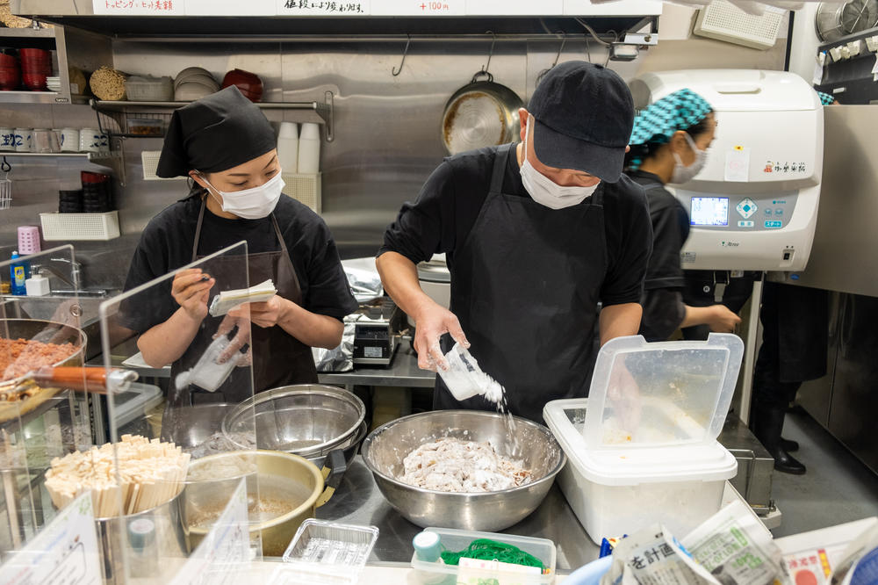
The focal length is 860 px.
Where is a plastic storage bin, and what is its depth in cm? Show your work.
Pixel: (648, 436)
Opposite edges: (592, 539), (711, 334)
Apparent size = sqrt((711 - 592)**2 + (539 - 334)**2) = 237 px
True size ~ 40.2 cm
Distance from the camera = focal length * true size / apparent size = 860 * 40.2 / 237 = 145.9 cm
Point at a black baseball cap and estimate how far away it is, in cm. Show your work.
Pixel: (582, 119)
Opposite edges: (565, 61), (600, 179)
Apparent size = sqrt((600 - 565)**2 + (179 - 61)**2) = 123 px
True size ~ 22.8 cm
Distance from the camera = focal length * true size / apparent size = 860 * 22.8 / 123 = 159.4 cm
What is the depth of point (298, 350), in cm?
205.1
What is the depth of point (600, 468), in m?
1.418
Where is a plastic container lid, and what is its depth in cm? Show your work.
Pixel: (632, 458)
Opposite edges: (546, 422), (730, 477)
Apparent size = sqrt((730 - 546)**2 + (477 - 422)**2) = 192 px
True size ~ 32.4 cm
Distance from the camera = focal length * true size / apparent size = 860 * 32.4 / 192 = 145.1 cm
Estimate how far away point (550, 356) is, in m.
1.882
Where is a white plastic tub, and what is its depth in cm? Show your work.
Pixel: (636, 479)
Opposite edges: (568, 463), (721, 500)
Apparent size = sqrt((721 - 568)**2 + (500 - 463)**2) = 157 px
True size ~ 26.4 cm
Distance from the camera = focal length * true size / apparent size = 860 * 26.4 / 157 = 144.6 cm
